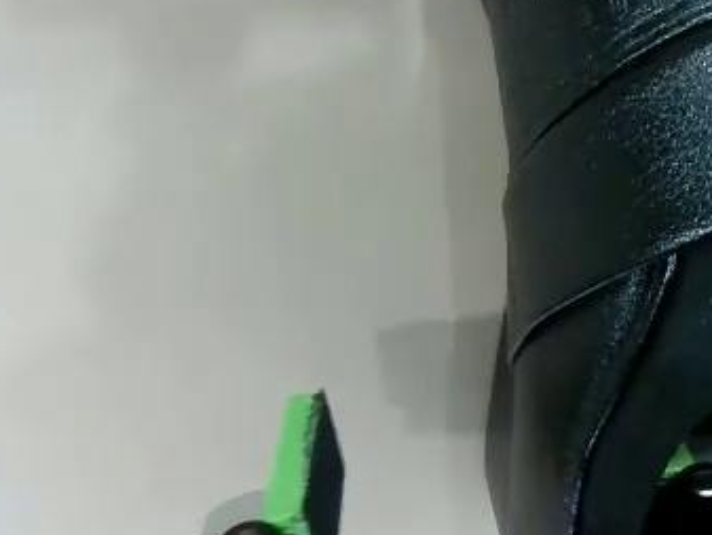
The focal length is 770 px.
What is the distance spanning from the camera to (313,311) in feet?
0.571

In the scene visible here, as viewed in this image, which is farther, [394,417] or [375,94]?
[394,417]

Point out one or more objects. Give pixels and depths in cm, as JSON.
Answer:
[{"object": "shoe", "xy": [683, 17], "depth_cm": 8.4}]

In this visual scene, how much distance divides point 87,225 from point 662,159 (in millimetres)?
121

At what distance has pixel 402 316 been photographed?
177 mm

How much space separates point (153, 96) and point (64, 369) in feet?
0.228

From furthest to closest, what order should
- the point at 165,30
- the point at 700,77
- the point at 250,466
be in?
the point at 250,466 > the point at 165,30 > the point at 700,77

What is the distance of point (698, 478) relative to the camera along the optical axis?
10.4 cm

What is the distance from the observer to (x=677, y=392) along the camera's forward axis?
87 mm

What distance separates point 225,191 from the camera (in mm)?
161

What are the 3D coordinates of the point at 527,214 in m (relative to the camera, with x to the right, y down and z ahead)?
(0.024, -0.007, 0.108)

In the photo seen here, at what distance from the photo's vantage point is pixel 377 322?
0.580ft

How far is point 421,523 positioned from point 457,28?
130mm

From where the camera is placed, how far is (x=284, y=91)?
154mm

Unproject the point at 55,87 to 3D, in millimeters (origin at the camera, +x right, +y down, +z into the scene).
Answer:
(-62, -37, 148)

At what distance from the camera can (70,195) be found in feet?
0.515

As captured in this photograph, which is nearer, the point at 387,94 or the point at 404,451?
the point at 387,94

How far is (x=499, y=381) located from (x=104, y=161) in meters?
0.105
